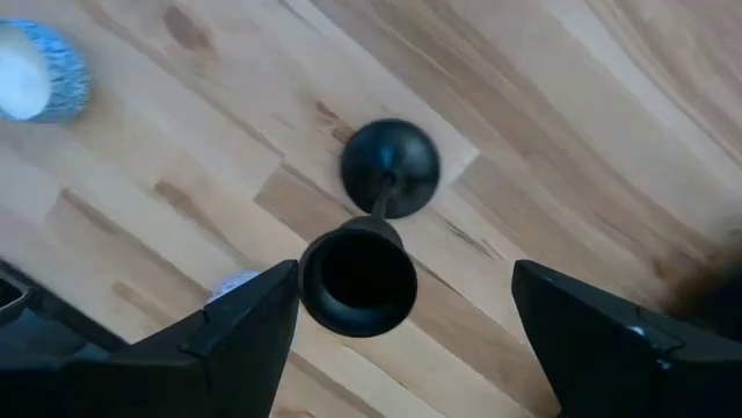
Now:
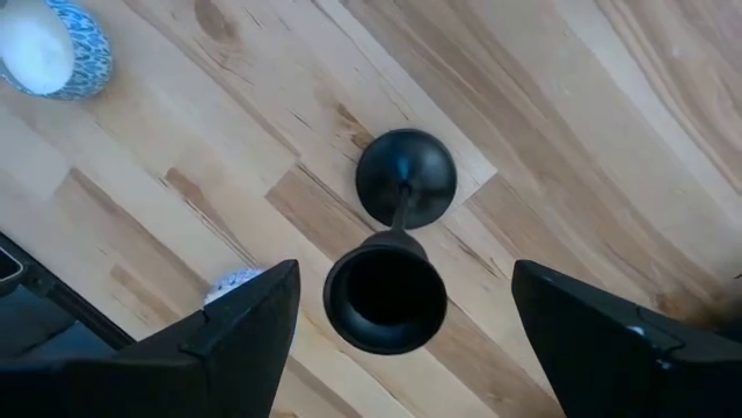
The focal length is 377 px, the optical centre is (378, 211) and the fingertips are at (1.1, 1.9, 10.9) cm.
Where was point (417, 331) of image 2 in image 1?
[393, 312]
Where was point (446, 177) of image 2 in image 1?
[430, 162]
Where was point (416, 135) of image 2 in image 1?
[396, 124]
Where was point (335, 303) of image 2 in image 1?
[309, 289]
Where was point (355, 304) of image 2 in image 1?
[330, 289]
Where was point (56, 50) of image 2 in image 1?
[32, 74]
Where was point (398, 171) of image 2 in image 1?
[381, 161]
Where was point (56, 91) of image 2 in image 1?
[37, 114]
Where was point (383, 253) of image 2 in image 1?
[352, 237]
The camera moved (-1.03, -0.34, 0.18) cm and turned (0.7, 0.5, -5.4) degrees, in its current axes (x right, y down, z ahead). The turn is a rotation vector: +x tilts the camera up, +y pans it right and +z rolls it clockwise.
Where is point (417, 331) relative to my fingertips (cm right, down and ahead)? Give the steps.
In image 1: (393, 312)
Lens distortion: small
With the camera's turn undone = (393, 312) rotated by (-0.7, -0.5, 5.4) degrees = (380, 318)
Disparity in x = 380 - 417 = -37 px
Pixels from centre = 380 - 378 = 2 px
Depth = (focal length * move right - pixels from centre * move ahead) / disparity = (377 * (-1.03) - 2 * 0.18) / (-37) = (-388.31 - 0.36) / (-37) = -388.67 / (-37) = 10.5 cm
Right of the camera = (x - centre x) * depth / focal length = (417 - 378) * 10.5 / 377 = 1.1 cm
Down from the camera = (y - centre y) * depth / focal length = (331 - 211) * 10.5 / 377 = 3.3 cm
From the fingertips = (right, down, depth) - fingertips = (1.1, 3.3, 10.5) - (1.1, 1.9, 10.9) = (0.0, 1.4, -0.4) cm
Between the fingers? maybe
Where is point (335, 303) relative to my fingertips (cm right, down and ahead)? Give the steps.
In image 1: (309, 289)
Lens distortion: small
With the camera's turn undone = (309, 289) rotated by (-0.7, -0.5, 5.4) degrees = (298, 287)
Disparity in x = 298 - 335 = -37 px
Pixels from centre = 298 - 378 = -80 px
Depth = (focal length * move right - pixels from centre * move ahead) / disparity = (377 * (-1.03) - (-80) * 0.18) / (-37) = (-388.31 - (-14.4)) / (-37) = -373.91 / (-37) = 10.1 cm
Right of the camera = (x - centre x) * depth / focal length = (335 - 378) * 10.1 / 377 = -1.2 cm
Down from the camera = (y - centre y) * depth / focal length = (303 - 211) * 10.1 / 377 = 2.5 cm
From the fingertips = (right, down, depth) - fingertips = (-1.2, 2.5, 10.1) - (1.1, 1.9, 10.9) = (-2.3, 0.6, -0.8) cm
Between the fingers? maybe
